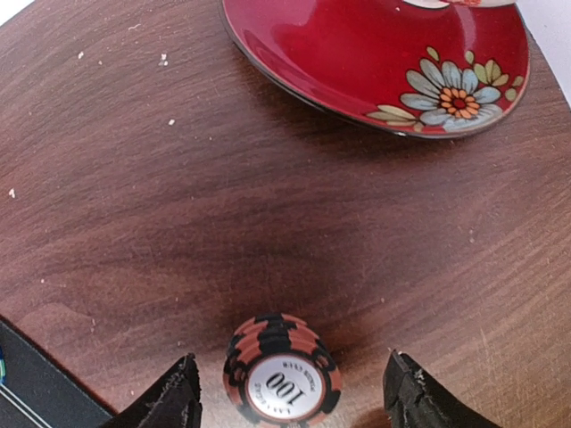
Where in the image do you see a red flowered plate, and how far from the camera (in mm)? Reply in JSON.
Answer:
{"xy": [384, 62], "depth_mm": 117}

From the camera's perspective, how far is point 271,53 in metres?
0.11

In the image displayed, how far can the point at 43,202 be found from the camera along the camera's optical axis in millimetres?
118

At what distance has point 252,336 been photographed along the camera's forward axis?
0.331 feet

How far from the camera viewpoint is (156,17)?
0.13 meters

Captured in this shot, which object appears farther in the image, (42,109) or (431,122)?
(42,109)

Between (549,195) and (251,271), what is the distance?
0.15 metres

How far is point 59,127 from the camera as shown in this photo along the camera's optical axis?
0.12 meters

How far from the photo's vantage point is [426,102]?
0.11m

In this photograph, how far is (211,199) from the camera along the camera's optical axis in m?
0.12

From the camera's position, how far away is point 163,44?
5.00 inches

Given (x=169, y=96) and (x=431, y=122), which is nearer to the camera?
(x=431, y=122)

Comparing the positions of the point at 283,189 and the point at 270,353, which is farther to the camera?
the point at 283,189

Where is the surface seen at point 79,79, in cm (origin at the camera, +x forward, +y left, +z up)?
(12.6, 11.4, 7.1)

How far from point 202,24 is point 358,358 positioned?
170mm

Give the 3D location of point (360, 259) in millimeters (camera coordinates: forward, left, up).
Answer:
(115, -28, -18)

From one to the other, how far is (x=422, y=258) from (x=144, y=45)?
167 mm

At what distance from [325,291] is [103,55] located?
162 millimetres
